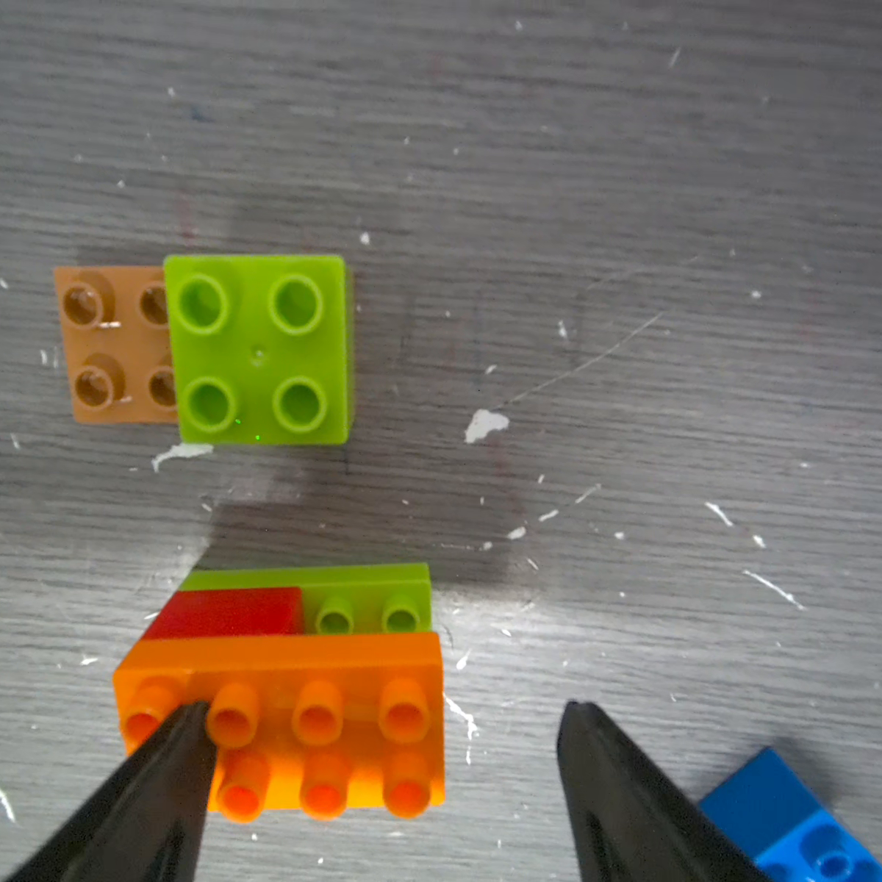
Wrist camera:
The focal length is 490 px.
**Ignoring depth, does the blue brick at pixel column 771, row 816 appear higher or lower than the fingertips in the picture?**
Lower

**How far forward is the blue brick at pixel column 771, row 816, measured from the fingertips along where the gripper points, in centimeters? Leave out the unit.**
1.3

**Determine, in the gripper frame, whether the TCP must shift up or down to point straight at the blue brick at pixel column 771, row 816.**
down

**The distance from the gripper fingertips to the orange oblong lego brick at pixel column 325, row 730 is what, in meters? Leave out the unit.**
0.016

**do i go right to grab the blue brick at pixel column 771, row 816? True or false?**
True

